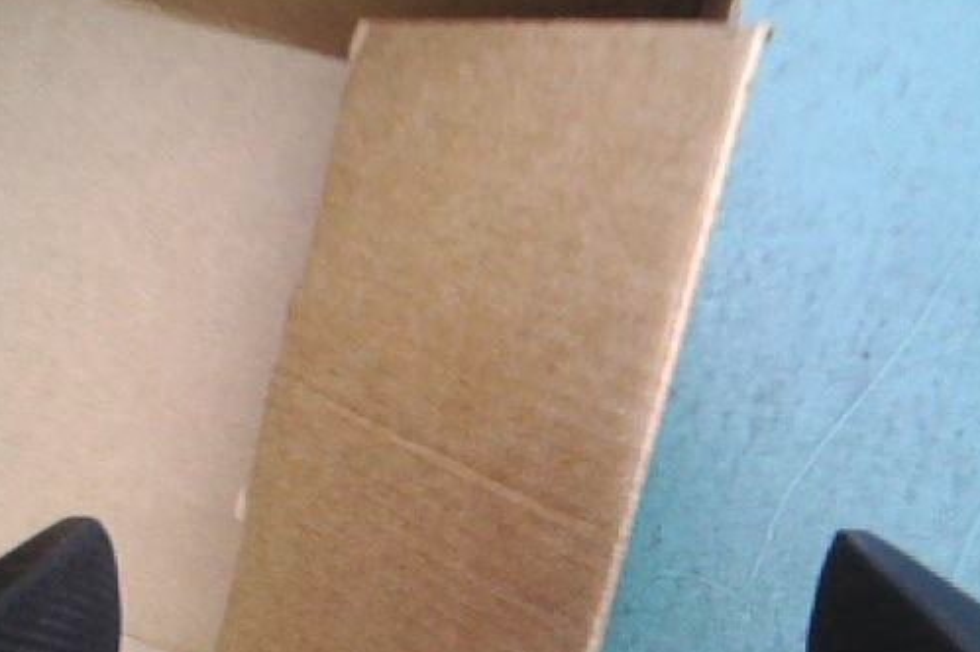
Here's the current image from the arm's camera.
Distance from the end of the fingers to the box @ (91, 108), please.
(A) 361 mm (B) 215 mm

(B)

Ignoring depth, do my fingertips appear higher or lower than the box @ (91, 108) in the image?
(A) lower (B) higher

(A)

